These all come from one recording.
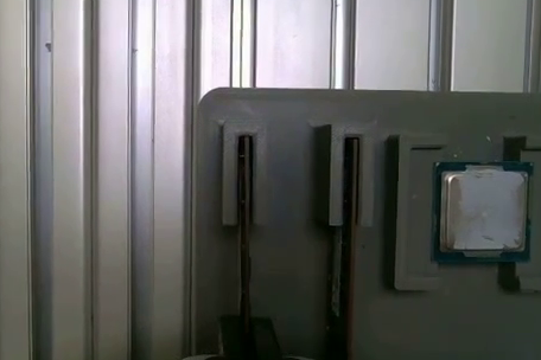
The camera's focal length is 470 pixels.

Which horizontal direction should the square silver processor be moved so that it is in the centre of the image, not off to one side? left
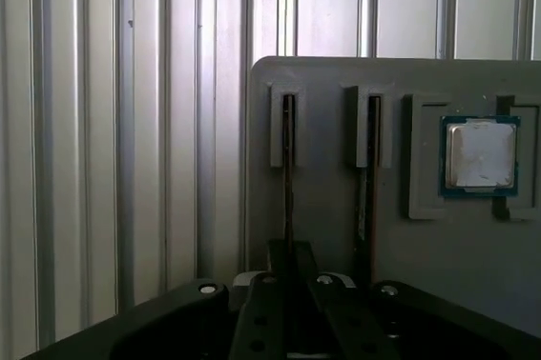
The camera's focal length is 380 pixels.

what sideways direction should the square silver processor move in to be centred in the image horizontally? left
